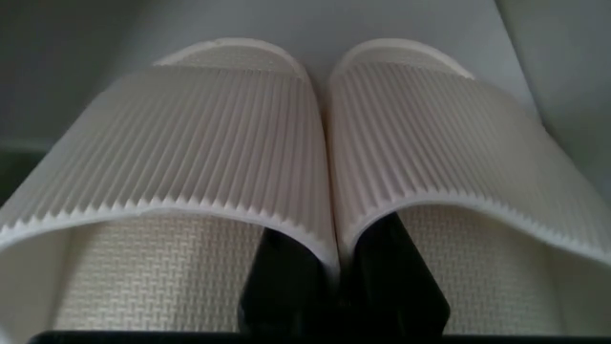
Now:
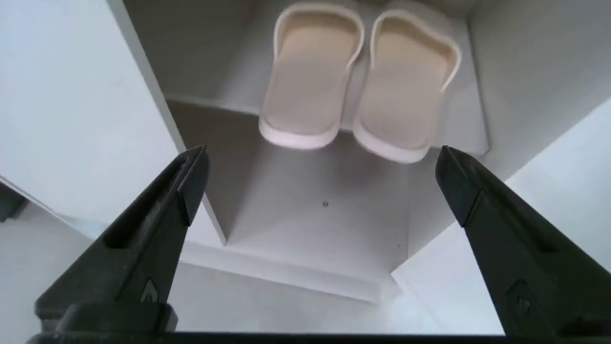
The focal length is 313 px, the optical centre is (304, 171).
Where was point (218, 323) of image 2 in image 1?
out of view
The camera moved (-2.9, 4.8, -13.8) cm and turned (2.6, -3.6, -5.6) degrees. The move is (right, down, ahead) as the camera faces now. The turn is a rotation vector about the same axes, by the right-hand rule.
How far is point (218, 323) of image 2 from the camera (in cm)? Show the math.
In image 1: out of view, so can't triangulate
Estimated depth ≈ 60.2 cm
